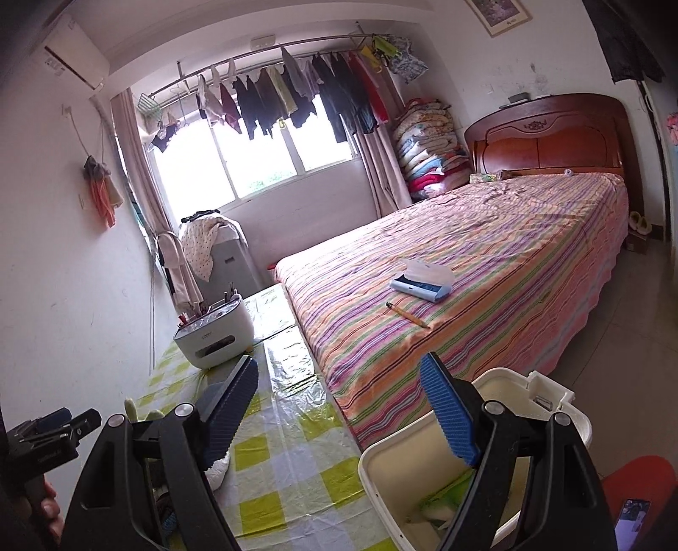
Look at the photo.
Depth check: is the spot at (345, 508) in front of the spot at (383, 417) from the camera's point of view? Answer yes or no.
yes

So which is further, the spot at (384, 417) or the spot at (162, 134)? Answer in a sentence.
The spot at (162, 134) is further.

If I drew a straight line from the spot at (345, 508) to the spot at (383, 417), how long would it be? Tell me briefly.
Roughly 186 mm in a straight line.

